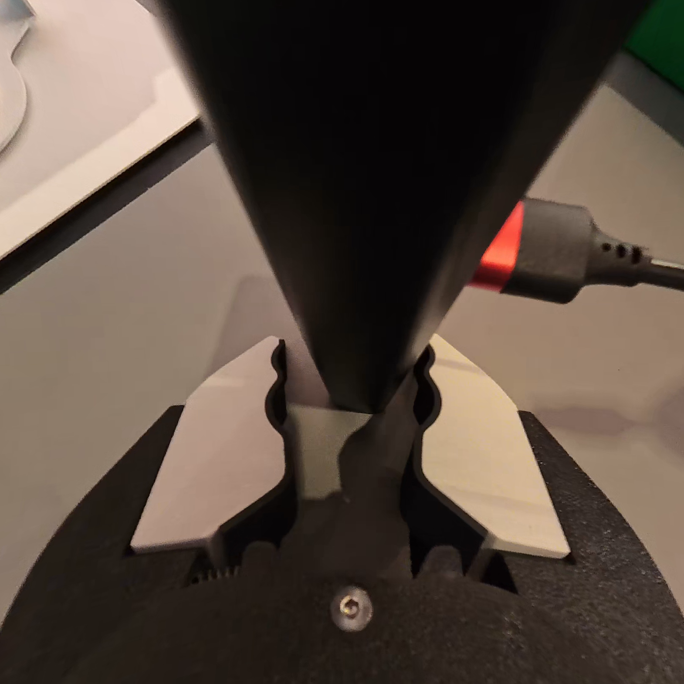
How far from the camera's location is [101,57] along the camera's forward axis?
19.2 centimetres

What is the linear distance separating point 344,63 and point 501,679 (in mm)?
67

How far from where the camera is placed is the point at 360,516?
0.419ft

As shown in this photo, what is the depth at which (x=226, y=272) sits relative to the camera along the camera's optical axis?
0.159m

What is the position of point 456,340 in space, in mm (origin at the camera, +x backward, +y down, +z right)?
(-148, 0, 49)

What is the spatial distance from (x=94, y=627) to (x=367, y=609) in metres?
0.039

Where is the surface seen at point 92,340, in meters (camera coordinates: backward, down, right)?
(-0.151, 0.000, -0.103)

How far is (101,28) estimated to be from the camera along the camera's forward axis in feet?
0.649

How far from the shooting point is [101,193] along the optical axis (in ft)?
0.568

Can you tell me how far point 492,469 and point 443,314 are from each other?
0.036m

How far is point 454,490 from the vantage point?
0.068 meters

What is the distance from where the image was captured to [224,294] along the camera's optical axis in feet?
0.512

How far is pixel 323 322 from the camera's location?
0.066 meters

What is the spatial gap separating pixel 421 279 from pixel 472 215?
12 mm

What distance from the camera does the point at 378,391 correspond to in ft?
0.319

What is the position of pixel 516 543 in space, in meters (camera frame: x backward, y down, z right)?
(-0.058, 0.036, 0.031)

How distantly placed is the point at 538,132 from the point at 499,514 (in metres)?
0.061

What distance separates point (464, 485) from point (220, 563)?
49 mm
